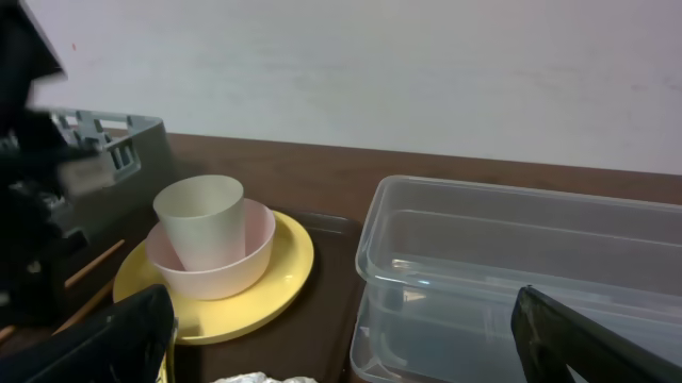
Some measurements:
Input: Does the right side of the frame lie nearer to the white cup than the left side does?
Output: No.
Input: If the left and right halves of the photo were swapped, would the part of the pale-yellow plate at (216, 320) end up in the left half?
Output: No.
